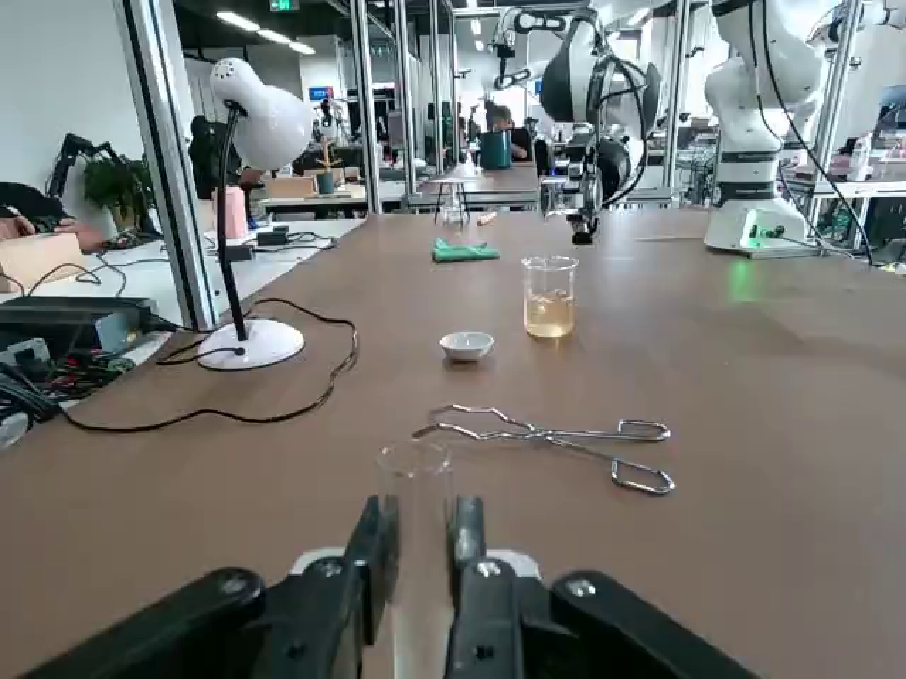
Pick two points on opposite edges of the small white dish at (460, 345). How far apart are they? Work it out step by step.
True size ≈ 6.4 cm
Edge pixels: (440, 346), (493, 346)
Size in pixels = 493 - 440 = 53 px
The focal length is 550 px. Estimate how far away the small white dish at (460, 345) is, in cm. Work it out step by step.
Depth = focal length * true size / size in pixels = 550 * 6.4 / 53 = 66.4 cm
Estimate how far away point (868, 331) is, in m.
0.719
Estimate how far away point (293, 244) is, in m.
1.533
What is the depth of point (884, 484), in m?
0.422
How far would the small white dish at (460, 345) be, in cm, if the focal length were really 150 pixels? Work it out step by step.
Depth = focal length * true size / size in pixels = 150 * 6.4 / 53 = 18.1 cm
